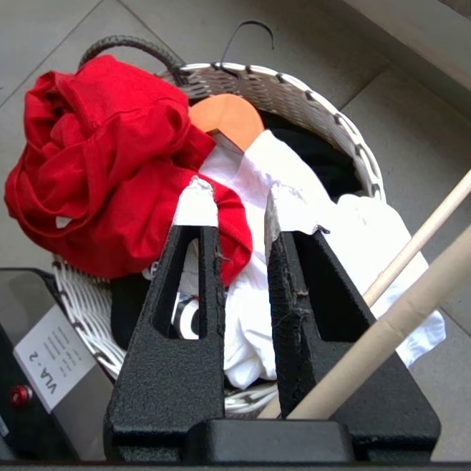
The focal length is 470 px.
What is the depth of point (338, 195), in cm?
47.6
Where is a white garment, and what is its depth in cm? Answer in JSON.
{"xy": [369, 235], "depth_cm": 38.1}
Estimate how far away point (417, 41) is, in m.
0.64
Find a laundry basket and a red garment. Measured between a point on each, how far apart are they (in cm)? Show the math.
Laundry basket: at (280, 96), depth ≈ 49.0 cm
Red garment: at (118, 149), depth ≈ 41.7 cm
Difference across the image ≈ 17.0 cm
Depth difference = 49.0 - 41.7 = 7.3 cm
Distance = √(difference across the image² + depth difference²) = √(17.0² + 7.3²) = 18.5 cm
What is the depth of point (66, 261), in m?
0.50
